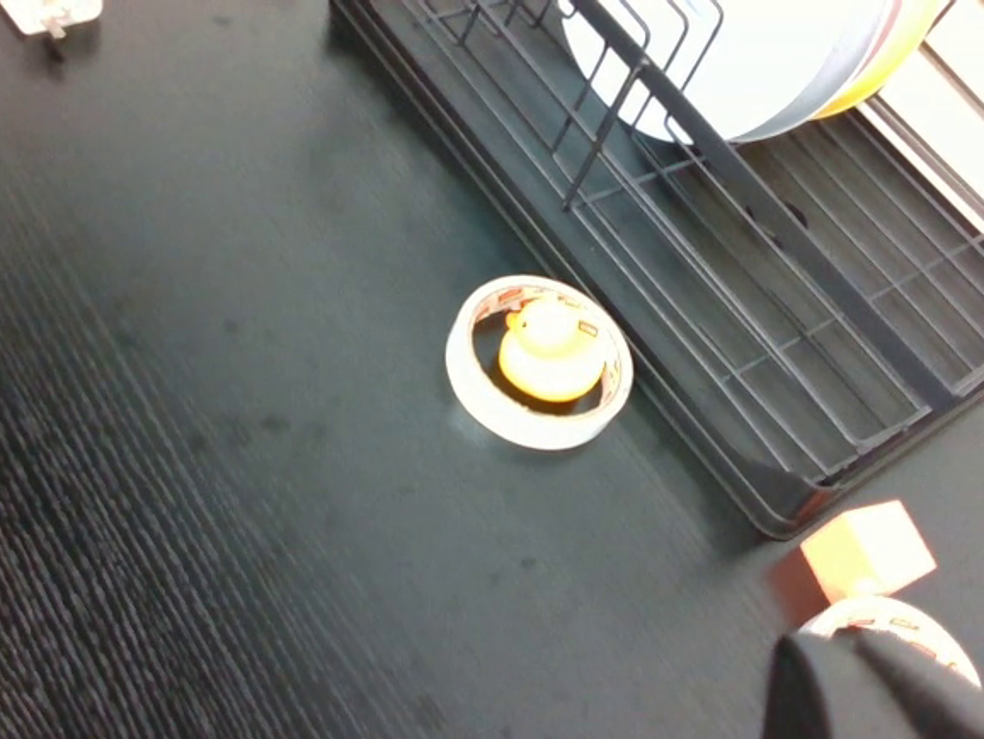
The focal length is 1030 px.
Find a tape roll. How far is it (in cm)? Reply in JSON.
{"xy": [513, 421], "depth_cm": 48.8}
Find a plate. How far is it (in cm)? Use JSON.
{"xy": [770, 50], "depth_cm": 58.1}
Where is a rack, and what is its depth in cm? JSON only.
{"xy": [789, 280], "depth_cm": 60.4}
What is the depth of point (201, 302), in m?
0.480
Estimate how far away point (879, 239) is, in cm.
65.0
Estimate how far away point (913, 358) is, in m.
0.415
